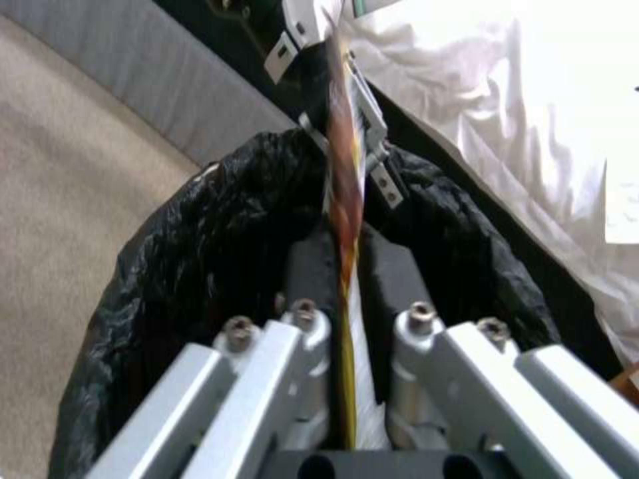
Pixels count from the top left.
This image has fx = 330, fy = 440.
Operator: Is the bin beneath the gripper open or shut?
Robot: The bin is open.
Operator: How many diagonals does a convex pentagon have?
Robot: Five diagonals
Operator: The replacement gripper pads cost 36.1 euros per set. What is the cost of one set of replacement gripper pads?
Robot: One set of replacement gripper pads costs 36.1 euros.
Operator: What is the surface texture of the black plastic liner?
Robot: Crinkled and slightly shiny
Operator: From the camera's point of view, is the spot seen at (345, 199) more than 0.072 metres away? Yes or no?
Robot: Yes
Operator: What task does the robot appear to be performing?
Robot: The robot appears to be dropping a piece of packaging into a lined rubbish bin.
